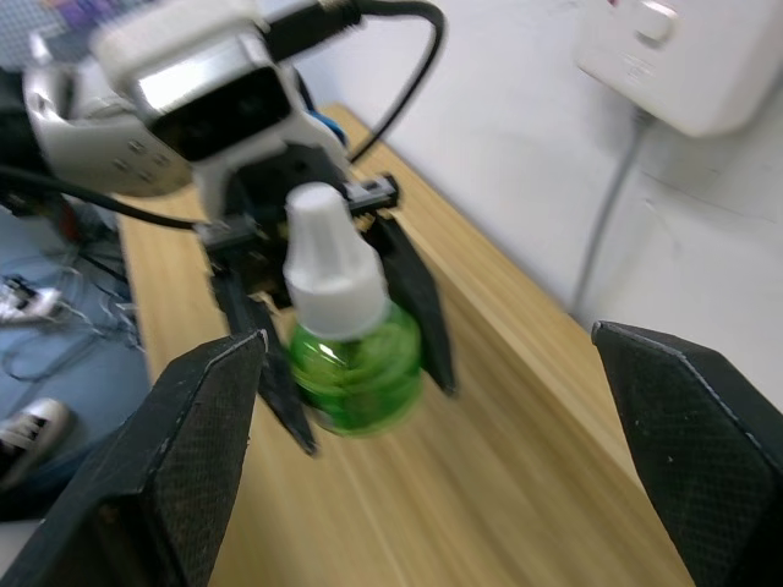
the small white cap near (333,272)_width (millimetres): 26
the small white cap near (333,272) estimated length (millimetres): 45
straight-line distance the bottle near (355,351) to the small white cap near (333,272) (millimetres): 26
